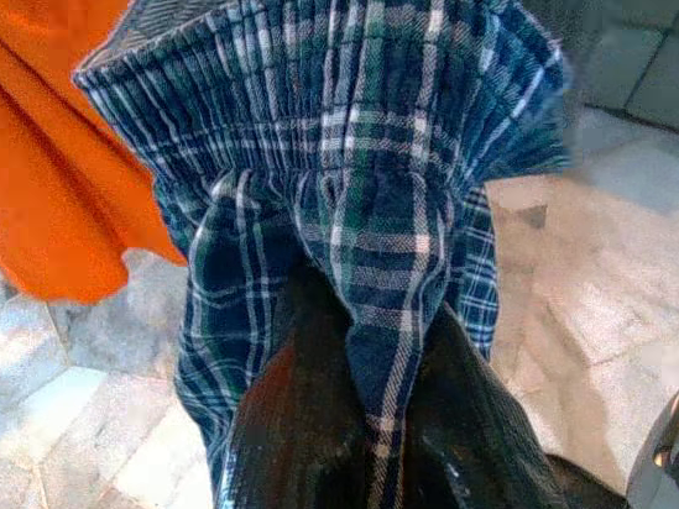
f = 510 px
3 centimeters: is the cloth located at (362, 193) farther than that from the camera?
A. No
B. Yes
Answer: B
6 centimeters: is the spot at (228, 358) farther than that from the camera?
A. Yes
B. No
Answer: A
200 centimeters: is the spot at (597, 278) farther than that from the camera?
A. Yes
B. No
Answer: B
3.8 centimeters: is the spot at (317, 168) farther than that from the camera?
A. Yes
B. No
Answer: A
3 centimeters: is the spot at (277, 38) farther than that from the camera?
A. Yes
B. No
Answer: A
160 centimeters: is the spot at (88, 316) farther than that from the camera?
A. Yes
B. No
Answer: B
